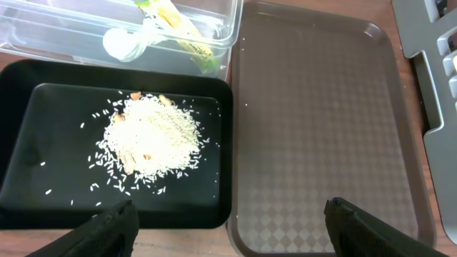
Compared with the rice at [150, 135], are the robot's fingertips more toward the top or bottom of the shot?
bottom
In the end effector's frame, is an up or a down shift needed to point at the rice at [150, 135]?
down
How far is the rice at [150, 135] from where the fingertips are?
233 millimeters
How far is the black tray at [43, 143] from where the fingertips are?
295 millimeters
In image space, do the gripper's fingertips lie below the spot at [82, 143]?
yes
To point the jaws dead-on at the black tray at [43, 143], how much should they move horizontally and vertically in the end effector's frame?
left 229 millimeters, down 67 millimeters
